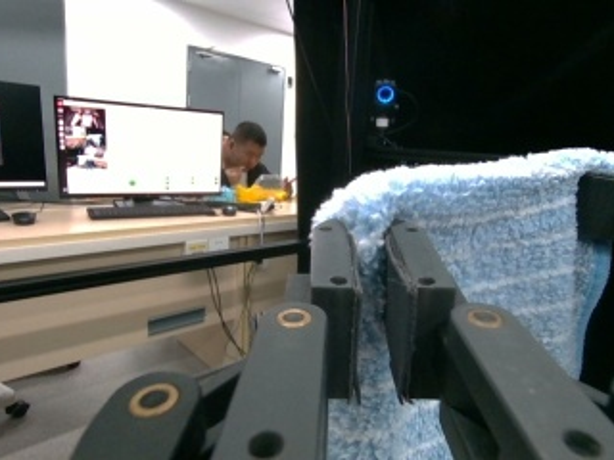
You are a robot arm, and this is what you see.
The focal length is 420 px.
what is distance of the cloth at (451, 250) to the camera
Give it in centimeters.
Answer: Estimated at 14.0 centimeters.
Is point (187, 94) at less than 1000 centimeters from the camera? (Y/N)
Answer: Y
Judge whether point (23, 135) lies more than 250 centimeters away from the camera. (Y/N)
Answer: N
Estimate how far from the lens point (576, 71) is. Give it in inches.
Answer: Its depth is about 39.2 inches.
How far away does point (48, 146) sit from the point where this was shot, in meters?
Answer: I'd estimate 1.529 meters.
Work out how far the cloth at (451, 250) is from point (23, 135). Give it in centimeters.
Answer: 170.4 centimeters or so.
